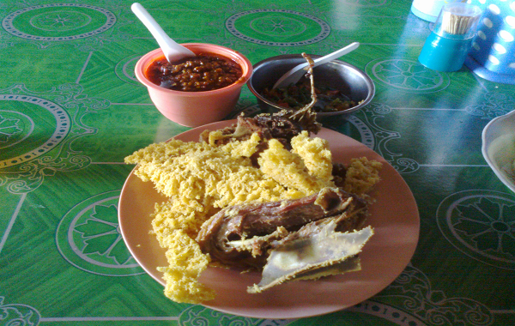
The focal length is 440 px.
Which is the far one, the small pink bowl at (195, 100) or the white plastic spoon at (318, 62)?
the white plastic spoon
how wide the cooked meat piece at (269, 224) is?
Roughly 4.1 cm.
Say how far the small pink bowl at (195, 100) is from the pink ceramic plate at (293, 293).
Estimated: 20.6 cm.
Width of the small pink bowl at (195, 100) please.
Close to 9.3 cm.
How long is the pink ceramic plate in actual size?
Probably 20.4 cm.
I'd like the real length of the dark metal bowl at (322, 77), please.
13.8 cm.
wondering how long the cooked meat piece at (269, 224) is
I'd put the cooked meat piece at (269, 224) at 11.6 cm.
